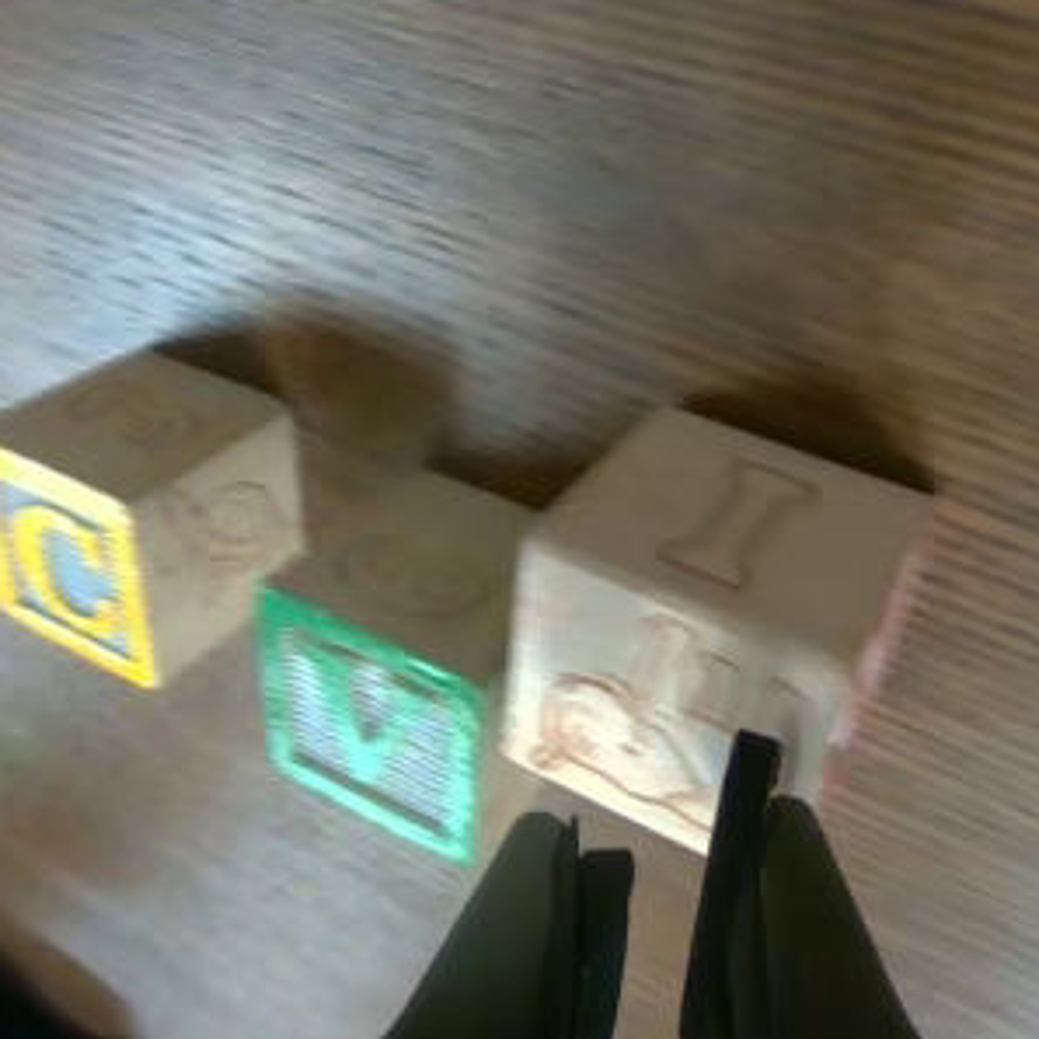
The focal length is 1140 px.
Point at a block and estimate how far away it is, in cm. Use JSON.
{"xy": [130, 475], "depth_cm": 13.7}
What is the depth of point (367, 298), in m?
0.139
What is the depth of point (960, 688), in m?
0.123
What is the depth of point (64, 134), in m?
0.153
